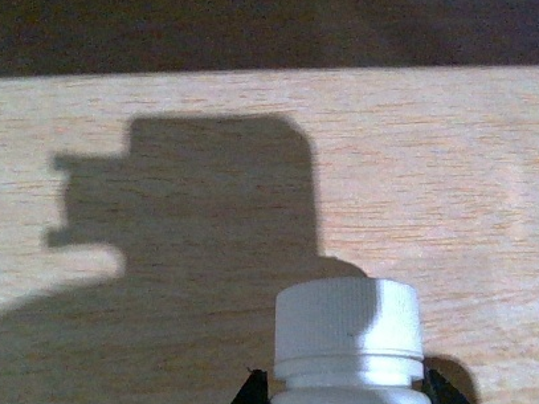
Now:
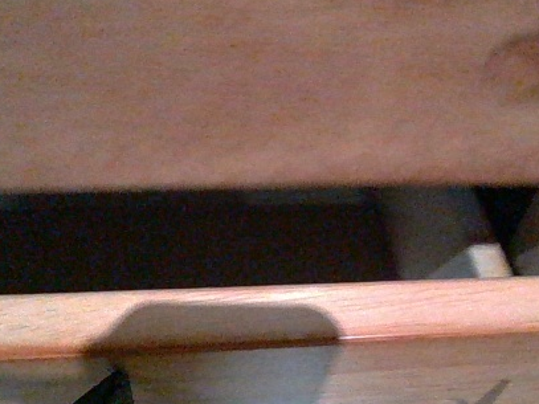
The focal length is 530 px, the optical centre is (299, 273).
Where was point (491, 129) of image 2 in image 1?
out of view
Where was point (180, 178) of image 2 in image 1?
out of view
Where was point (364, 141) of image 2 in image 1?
out of view
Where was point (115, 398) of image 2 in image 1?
on the gripper
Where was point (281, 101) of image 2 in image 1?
out of view
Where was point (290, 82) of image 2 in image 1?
out of view
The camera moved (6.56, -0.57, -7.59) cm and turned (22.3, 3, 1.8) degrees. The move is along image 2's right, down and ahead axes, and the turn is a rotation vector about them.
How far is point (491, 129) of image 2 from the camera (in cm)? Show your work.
Same point in image 1: out of view, so can't triangulate
Depth ≈ 10.5 cm
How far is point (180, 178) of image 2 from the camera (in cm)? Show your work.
Same point in image 1: out of view, so can't triangulate
Depth ≈ 10.5 cm
